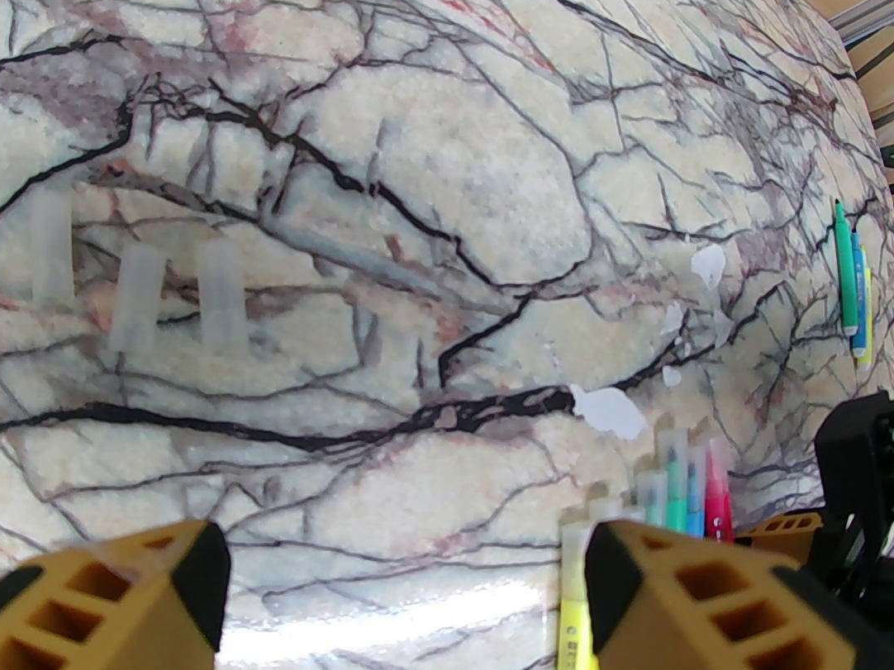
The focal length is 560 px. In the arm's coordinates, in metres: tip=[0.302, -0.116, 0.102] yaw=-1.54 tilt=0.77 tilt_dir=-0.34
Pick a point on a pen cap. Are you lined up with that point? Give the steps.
Pen cap: pixel (672, 441)
Going straight down, the gripper lands at: (289, 472)
Error right in the picture ~ 0.189 m
Error up in the picture ~ -0.002 m
Picture right, in the arm's axes = (cos(yaw), sin(yaw)) = (cos(-1.54), sin(-1.54)) = (0.031, -1.000)
Picture up, in the arm's axes = (-sin(yaw), cos(yaw)) = (1.000, 0.031)
Move = error right * picture right + error up * picture up = 0.189 * (0.031, -1.000) + (-0.002) * (1.000, 0.031) = (0.004, -0.189) m
Goal = tip + move = (0.302, -0.116) + (0.004, -0.189) = (0.306, -0.305) m
Length of the move = sqrt(0.004**2 + (-0.189)**2) = 0.189 m
Lined up (within 0.02 m)? 0.189 >= 0.02, so no
